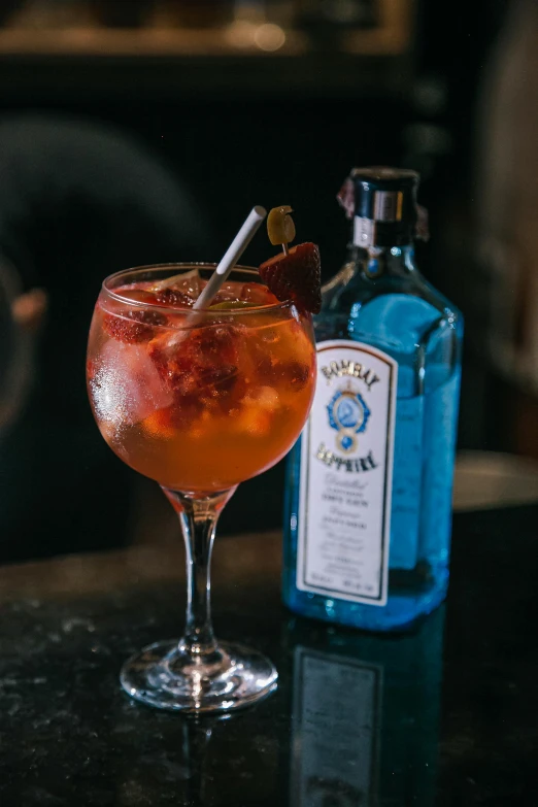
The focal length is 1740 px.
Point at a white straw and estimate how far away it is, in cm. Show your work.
Pixel: (232, 256)
Endpoints: (195, 309), (263, 207)
Size in pixels = √((263 - 195)² + (309 - 207)²) = 123 px
Real size ≈ 5.9 cm
Depth = focal length · real size / size in pixels = 1740 · 5.9 / 123 = 83.5 cm
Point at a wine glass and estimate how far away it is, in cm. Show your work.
Pixel: (198, 437)
Endpoints: (195, 264), (201, 709)
Size in pixels = √((201 - 195)² + (709 - 264)²) = 445 px
Real size ≈ 21.9 cm
Depth = focal length · real size / size in pixels = 1740 · 21.9 / 445 = 85.6 cm
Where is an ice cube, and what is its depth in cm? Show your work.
Pixel: (127, 384)
Endpoints: (113, 340), (137, 422)
Size in pixels = √((137 - 113)² + (422 - 340)²) = 85 px
Real size ≈ 4.1 cm
Depth = focal length · real size / size in pixels = 1740 · 4.1 / 85 = 83.9 cm
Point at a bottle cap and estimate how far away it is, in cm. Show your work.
Pixel: (381, 205)
Endpoints: (369, 168), (395, 245)
Size in pixels = √((395 - 369)² + (245 - 168)²) = 81 px
Real size ≈ 4.3 cm
Depth = focal length · real size / size in pixels = 1740 · 4.3 / 81 = 92.4 cm
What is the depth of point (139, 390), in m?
0.842
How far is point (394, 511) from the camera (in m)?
0.945
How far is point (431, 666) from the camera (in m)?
0.908
